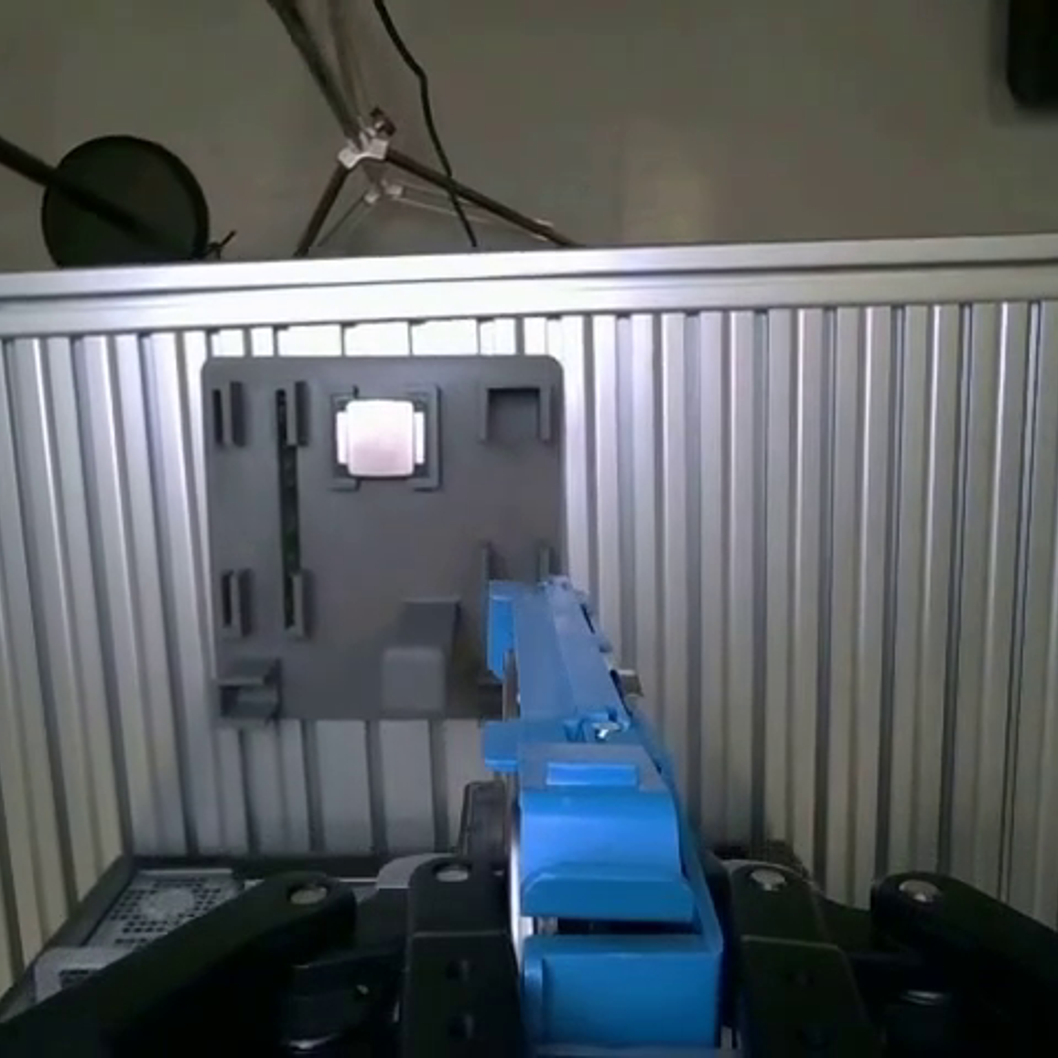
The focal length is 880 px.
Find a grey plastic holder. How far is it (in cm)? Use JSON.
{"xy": [380, 486], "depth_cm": 50.7}
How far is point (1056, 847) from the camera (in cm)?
55.2
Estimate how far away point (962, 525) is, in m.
0.526
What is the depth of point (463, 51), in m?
1.241
